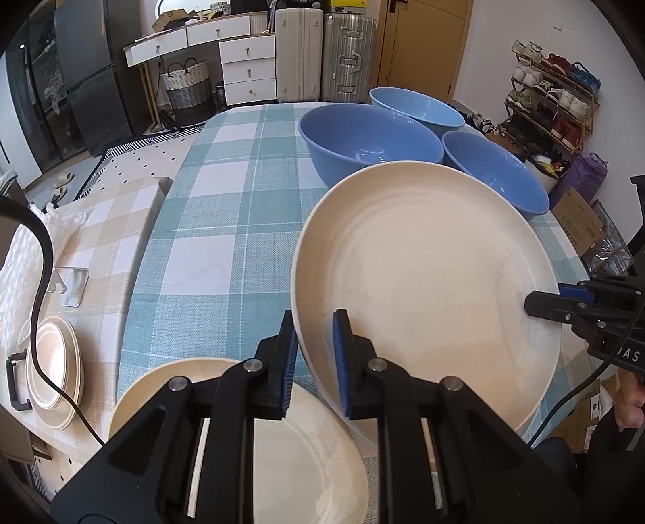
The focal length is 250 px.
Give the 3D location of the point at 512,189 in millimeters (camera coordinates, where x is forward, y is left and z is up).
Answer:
(331, -351, 112)

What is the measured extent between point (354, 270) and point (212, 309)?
16.6cm

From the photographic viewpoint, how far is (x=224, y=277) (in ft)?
0.90

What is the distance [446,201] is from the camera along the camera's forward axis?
0.20m

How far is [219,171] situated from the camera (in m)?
0.40

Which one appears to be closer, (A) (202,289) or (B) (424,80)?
(A) (202,289)

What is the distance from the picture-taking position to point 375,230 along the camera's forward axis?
194 millimetres

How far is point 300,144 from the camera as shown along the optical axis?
1.519 ft

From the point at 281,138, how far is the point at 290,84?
1658 mm

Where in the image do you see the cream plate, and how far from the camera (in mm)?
(427, 290), 177 mm

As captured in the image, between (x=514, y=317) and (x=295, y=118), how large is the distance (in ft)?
1.94

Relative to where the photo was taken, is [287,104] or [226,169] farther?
[287,104]

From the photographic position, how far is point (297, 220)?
1.095 feet

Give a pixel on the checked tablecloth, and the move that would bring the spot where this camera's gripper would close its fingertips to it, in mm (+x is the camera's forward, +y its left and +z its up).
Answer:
(210, 226), offset (192, 147, 71)

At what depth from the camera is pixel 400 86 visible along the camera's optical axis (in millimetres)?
2100

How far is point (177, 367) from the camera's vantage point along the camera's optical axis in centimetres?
18.0

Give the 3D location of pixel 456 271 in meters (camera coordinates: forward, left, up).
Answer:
(0.184, -0.118, -0.016)

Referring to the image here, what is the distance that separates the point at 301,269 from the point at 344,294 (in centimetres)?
4.1

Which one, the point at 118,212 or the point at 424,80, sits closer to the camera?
the point at 118,212
